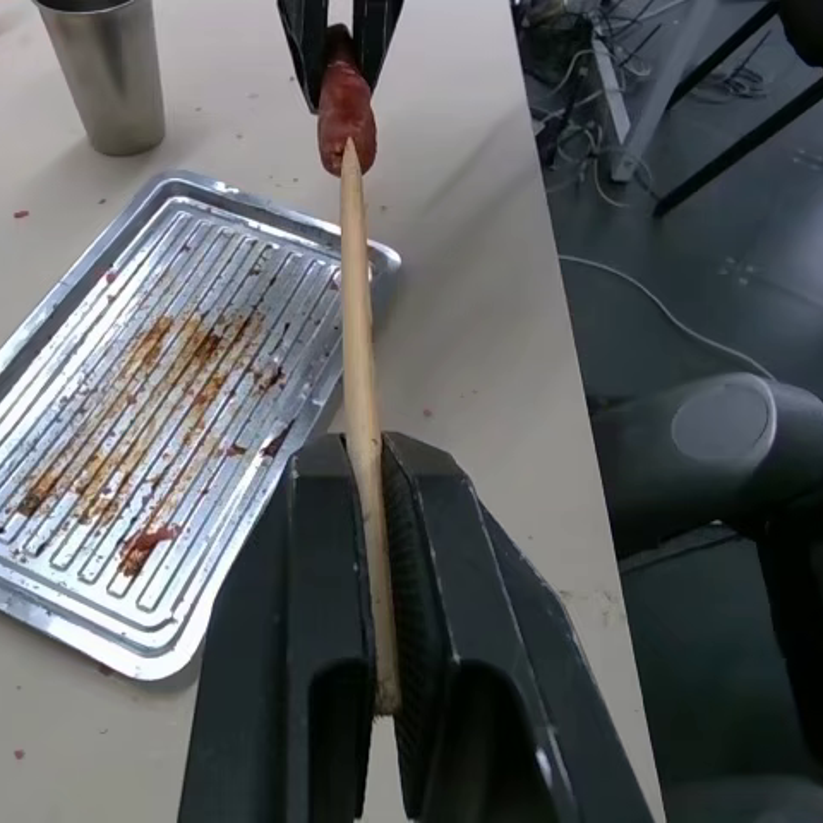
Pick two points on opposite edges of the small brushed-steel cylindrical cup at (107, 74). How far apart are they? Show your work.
True size ≈ 4.7 cm
Opposite edges: (66, 80), (158, 69)
Apparent size = √((158 − 66)² + (80 − 69)²) = 93 px
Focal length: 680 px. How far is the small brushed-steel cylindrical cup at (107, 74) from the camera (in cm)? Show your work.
Depth = focal length × true size / apparent size = 680 × 4.7 / 93 = 34.4 cm
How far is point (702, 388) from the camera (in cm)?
41.4
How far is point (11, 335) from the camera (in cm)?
30.1
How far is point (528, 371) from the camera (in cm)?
27.4
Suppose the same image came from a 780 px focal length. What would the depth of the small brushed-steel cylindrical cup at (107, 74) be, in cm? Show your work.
Depth = focal length × true size / apparent size = 780 × 4.7 / 93 = 39.4 cm
